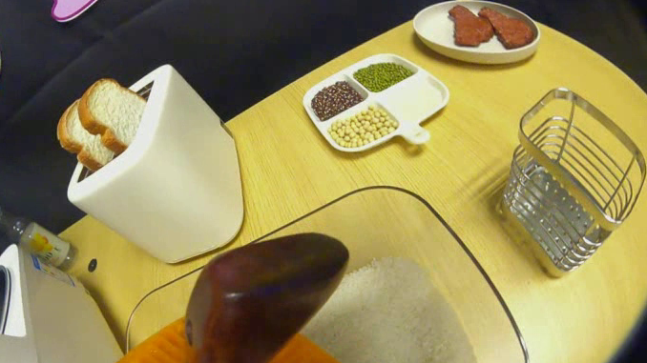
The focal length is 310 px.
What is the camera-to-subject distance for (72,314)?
0.649 ft

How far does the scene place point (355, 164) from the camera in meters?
0.324

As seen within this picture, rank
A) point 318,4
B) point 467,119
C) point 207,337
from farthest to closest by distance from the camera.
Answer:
point 318,4, point 467,119, point 207,337

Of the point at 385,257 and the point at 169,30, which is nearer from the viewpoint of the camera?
the point at 385,257

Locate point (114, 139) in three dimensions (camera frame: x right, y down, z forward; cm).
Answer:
(-17.8, -4.3, 21.9)

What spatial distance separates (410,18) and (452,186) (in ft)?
1.911

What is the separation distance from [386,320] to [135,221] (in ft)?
0.793

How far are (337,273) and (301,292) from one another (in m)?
0.012

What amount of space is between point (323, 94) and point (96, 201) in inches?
12.55

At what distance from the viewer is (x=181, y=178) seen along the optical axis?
245 mm

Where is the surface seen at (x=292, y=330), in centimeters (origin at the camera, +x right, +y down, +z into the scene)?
(-0.5, 4.0, 6.6)

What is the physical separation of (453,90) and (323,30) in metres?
0.341

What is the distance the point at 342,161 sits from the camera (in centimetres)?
33.4

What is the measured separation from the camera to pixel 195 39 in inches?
17.60

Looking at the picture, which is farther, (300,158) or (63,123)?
(300,158)

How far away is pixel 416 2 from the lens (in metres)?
0.610

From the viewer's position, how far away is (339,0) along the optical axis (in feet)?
1.722

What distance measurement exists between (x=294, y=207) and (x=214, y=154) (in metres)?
0.109

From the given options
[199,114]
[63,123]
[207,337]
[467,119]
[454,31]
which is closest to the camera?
[207,337]

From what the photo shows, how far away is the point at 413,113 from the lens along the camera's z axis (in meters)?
0.320

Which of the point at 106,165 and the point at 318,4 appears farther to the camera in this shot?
the point at 318,4

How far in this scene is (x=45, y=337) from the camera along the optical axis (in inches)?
5.34

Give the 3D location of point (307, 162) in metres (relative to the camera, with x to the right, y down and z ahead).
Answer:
(-0.018, -0.025, 0.355)
